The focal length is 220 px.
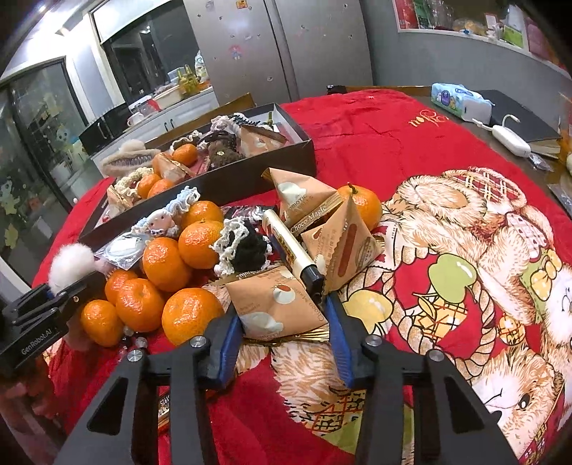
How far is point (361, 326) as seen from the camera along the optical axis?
87mm

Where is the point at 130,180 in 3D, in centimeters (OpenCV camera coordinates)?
(-24.2, -9.8, 27.3)

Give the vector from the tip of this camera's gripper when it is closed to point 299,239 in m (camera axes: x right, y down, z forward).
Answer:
(0.009, -0.039, 0.022)

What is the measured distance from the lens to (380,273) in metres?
0.13

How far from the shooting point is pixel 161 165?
0.23 m

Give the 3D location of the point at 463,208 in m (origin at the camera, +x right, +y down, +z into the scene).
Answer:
(0.151, -0.029, 0.141)

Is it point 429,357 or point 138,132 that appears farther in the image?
point 138,132

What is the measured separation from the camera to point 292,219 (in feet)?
0.51

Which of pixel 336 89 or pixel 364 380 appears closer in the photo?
pixel 364 380

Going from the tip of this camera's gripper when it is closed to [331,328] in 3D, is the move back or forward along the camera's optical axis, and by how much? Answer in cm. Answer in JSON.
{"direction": "back", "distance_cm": 2.9}

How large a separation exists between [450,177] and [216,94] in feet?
3.89

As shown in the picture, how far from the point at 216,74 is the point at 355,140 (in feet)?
3.48

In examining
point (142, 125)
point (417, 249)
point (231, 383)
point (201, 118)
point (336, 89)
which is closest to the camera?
point (231, 383)

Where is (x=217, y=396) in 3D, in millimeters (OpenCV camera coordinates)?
(-38, 86, 97)

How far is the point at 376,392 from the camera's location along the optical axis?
0.168 feet

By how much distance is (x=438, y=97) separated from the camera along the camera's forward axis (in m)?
0.33

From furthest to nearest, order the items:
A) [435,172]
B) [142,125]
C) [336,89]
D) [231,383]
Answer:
[142,125]
[336,89]
[435,172]
[231,383]

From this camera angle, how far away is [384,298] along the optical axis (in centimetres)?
11.6

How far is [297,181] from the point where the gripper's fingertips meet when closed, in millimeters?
82

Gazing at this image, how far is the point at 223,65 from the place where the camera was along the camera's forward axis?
823mm

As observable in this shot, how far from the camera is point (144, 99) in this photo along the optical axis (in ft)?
4.34

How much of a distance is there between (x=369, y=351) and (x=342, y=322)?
2.1 centimetres

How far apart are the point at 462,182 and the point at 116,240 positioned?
340mm

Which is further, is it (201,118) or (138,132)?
(138,132)

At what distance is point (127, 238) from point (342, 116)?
13.01 inches

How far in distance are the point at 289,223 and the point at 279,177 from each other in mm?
34

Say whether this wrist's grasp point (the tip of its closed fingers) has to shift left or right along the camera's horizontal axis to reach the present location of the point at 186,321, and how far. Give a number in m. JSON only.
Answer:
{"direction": "left", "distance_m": 0.055}
